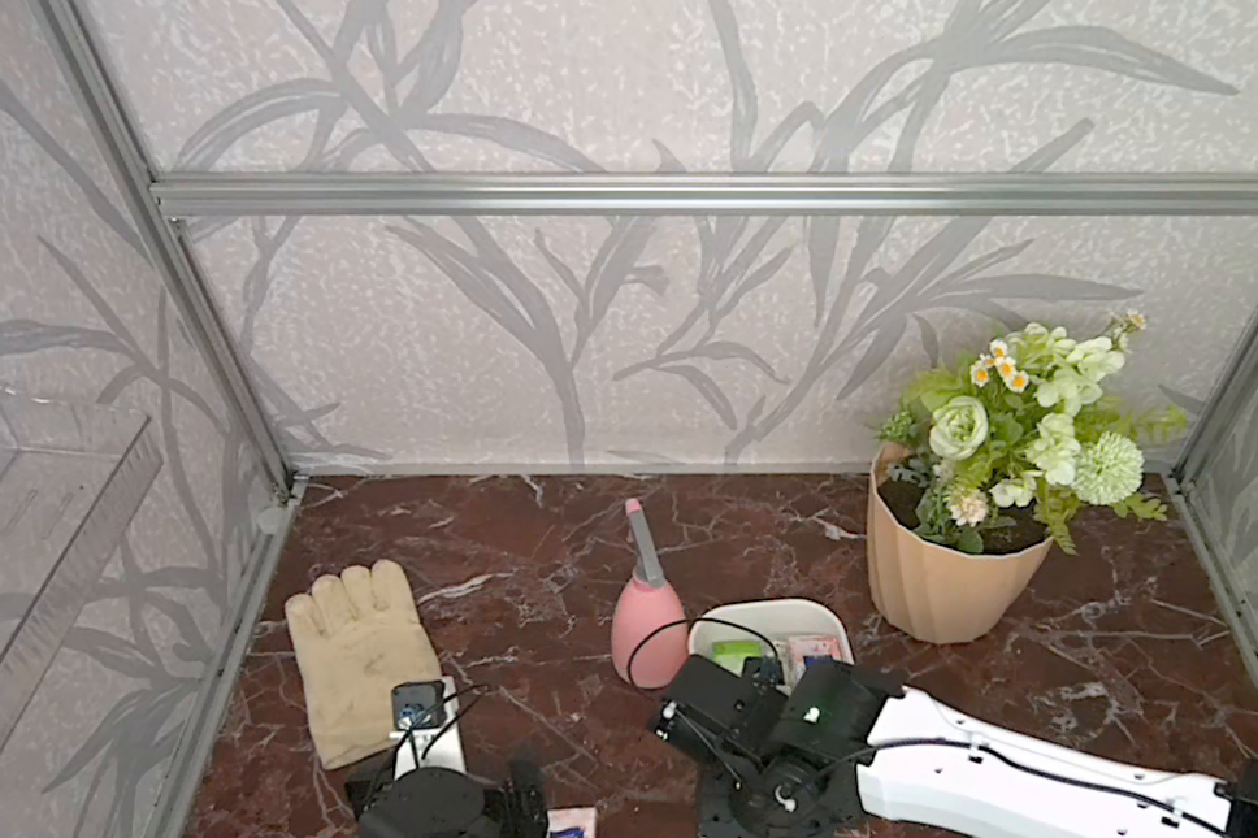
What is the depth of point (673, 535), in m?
1.167
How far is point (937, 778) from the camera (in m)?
0.513
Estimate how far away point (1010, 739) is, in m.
0.519
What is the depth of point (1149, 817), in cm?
47.1
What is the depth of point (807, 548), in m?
1.162
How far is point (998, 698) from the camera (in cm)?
102.2
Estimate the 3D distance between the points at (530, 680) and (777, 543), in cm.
33.9
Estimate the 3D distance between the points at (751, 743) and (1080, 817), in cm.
19.6
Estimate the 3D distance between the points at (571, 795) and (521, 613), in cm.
23.4
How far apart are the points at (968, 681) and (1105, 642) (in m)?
0.169
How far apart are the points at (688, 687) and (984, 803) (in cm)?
19.9
